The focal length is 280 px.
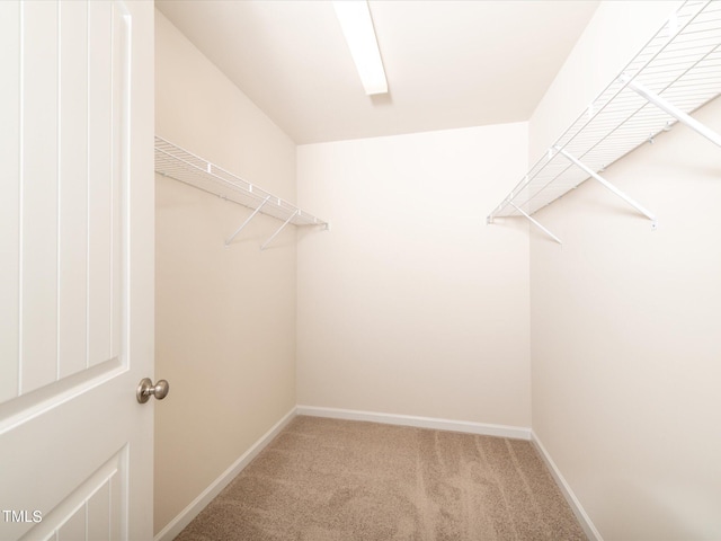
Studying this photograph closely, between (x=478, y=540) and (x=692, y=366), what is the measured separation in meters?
1.24

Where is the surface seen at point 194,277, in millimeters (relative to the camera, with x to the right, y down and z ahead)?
(-881, 39, 1488)

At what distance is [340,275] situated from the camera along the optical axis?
2584 mm

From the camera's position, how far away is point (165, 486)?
4.37 ft

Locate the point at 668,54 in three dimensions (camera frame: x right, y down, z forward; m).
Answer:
(0.82, -0.58, 0.75)

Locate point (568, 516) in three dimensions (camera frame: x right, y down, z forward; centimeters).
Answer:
(110, 131, 149)

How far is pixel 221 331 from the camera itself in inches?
66.6

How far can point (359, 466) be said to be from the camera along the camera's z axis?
6.20ft

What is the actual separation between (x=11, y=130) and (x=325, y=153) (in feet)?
7.58

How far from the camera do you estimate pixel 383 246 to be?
2490 mm

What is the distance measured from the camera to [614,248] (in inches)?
46.9

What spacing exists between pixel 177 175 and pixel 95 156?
2.52ft

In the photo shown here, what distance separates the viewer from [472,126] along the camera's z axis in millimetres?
2334

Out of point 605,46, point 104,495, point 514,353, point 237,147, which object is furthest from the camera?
point 514,353

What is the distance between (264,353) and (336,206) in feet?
4.58

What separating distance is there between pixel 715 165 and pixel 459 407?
2121 millimetres

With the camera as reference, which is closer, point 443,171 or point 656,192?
point 656,192

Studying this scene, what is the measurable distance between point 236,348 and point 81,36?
1.59 m

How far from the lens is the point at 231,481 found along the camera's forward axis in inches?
68.9

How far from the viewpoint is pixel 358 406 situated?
2.52m

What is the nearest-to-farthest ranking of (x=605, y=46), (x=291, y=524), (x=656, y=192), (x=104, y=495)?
(x=104, y=495)
(x=656, y=192)
(x=605, y=46)
(x=291, y=524)

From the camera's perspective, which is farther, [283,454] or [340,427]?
[340,427]

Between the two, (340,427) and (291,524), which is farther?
(340,427)
